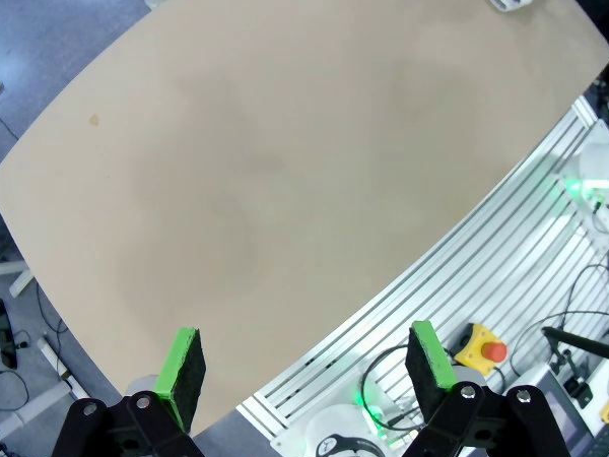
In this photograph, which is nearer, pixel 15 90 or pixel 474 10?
pixel 474 10

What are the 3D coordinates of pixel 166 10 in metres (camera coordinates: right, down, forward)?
(-0.233, -0.371, 0.521)

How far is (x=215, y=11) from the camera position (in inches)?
20.59

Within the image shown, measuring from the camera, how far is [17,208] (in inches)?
20.13

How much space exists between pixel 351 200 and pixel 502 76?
353 millimetres

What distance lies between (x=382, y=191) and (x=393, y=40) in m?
0.251

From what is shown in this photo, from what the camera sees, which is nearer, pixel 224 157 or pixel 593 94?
pixel 224 157

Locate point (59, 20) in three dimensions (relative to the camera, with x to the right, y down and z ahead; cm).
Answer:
(-125.9, -107.3, 137.8)

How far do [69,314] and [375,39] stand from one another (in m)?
0.668

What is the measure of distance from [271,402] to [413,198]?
0.460 meters

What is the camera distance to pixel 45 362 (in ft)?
4.495

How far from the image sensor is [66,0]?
1.379m

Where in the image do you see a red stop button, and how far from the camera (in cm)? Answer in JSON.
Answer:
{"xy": [484, 349], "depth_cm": 59.5}

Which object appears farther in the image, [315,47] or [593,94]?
[593,94]

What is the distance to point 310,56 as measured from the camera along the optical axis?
52.6 centimetres

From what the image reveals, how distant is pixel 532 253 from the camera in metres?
0.675

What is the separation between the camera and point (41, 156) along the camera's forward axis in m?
0.514

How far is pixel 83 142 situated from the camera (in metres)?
0.516
